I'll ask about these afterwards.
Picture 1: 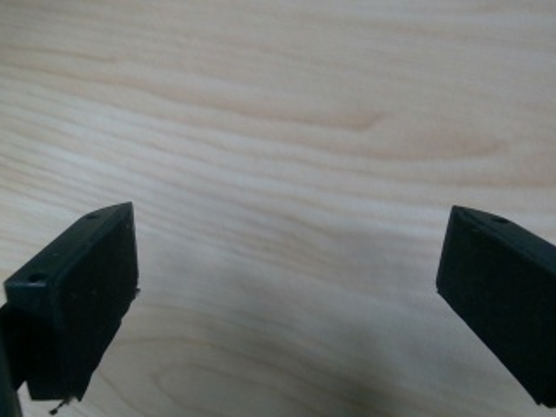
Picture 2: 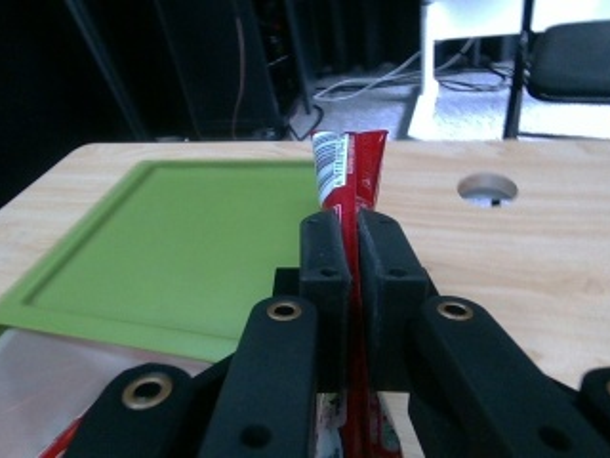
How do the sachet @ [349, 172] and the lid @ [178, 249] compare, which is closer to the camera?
sachet
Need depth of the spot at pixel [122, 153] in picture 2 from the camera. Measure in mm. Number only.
563
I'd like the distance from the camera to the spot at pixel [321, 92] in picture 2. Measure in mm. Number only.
2056
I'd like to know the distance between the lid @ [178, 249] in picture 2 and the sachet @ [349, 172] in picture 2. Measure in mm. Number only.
96
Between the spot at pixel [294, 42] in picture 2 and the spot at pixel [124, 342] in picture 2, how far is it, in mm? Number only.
1715
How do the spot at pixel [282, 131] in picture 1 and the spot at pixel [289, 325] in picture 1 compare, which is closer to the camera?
spot at pixel [289, 325] in picture 1
